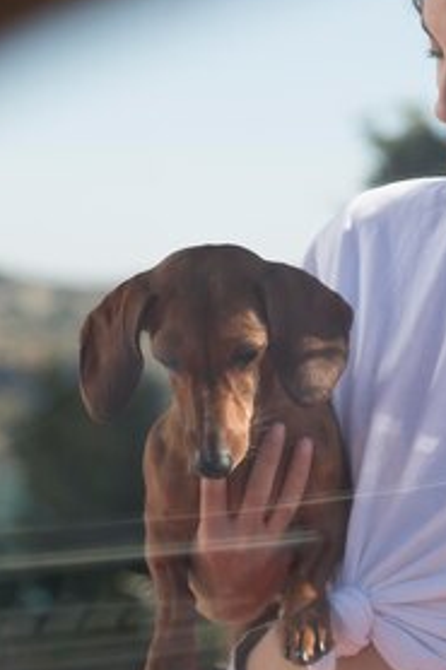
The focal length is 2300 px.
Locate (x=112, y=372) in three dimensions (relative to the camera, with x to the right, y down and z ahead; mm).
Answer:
(-183, 62, 3801)

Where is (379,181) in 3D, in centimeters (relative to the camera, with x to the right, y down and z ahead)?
(26, -25, 382)

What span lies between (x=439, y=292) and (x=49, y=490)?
738 mm

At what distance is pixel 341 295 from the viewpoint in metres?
3.85

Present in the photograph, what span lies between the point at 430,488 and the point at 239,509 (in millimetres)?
317

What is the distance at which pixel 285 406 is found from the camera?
150 inches

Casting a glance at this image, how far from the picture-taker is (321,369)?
385cm

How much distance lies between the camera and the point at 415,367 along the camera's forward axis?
3.85 meters

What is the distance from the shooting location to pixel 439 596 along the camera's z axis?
12.5 feet

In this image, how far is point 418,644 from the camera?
380cm

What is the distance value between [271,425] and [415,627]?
0.41 meters

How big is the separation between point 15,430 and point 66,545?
22 centimetres

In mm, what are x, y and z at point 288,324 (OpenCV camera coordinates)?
(108, -18, 3828)

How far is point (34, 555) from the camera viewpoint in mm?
3707

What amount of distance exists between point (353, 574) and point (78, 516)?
0.47 m

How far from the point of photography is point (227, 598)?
379 centimetres

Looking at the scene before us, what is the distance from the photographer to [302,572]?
3.82m

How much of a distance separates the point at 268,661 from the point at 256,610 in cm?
9
